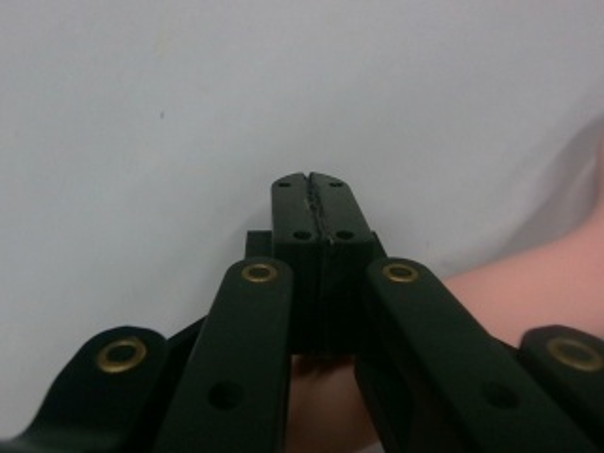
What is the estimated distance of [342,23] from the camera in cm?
14.1

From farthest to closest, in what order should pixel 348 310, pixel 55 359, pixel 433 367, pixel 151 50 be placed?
pixel 151 50
pixel 55 359
pixel 348 310
pixel 433 367

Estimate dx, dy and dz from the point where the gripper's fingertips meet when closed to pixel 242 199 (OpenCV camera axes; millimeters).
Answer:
(-17, -4, 17)

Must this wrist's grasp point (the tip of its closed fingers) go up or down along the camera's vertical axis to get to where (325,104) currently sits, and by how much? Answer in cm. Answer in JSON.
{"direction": "up", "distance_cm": 3.4}

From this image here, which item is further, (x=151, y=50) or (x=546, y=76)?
(x=151, y=50)

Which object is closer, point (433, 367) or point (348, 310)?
point (433, 367)

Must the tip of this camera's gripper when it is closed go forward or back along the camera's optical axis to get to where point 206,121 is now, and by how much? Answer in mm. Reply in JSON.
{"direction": "forward", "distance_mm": 28}

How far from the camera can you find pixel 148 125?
0.14 meters

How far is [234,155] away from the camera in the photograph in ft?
0.43

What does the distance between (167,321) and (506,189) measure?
0.334ft

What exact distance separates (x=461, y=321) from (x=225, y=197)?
0.08 m

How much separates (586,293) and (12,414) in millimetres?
149

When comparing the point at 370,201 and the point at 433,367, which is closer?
the point at 433,367

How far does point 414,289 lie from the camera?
7.4cm

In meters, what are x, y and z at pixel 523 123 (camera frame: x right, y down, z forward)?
(0.064, -0.030, 0.121)

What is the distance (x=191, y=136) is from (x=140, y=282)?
0.05 m

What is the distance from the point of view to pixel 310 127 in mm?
130

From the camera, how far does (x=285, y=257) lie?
8.3 centimetres

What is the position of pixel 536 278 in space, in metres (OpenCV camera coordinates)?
(0.051, 0.011, 0.092)

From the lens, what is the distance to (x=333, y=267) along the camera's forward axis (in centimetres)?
8.3

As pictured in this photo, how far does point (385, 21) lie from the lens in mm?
139

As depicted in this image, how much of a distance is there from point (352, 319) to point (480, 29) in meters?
0.11

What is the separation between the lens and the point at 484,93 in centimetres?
12.6

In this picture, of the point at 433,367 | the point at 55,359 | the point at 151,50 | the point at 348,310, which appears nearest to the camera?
the point at 433,367

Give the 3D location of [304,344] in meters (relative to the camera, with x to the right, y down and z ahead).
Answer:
(0.000, 0.025, 0.086)

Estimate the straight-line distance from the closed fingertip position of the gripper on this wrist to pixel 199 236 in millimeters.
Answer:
34
